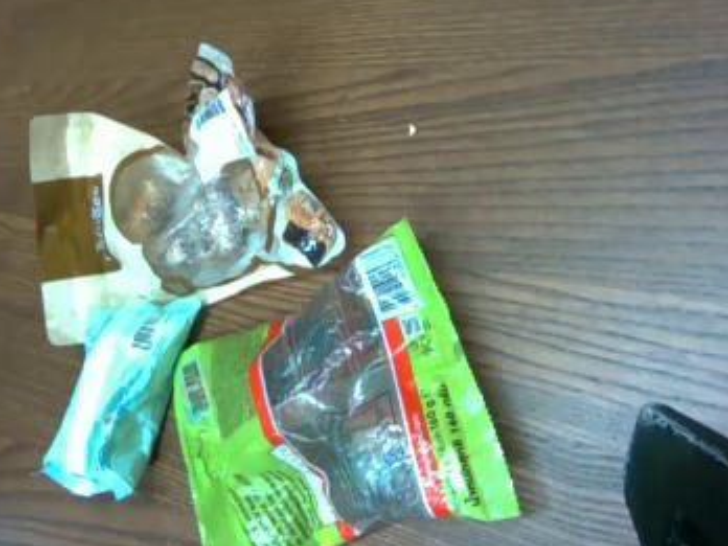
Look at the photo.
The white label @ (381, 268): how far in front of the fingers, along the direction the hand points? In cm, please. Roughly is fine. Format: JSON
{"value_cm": 23}
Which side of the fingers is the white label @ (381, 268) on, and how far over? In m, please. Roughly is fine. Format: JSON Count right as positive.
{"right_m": 0.04}
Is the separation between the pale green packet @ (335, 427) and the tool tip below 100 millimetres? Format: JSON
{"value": false}
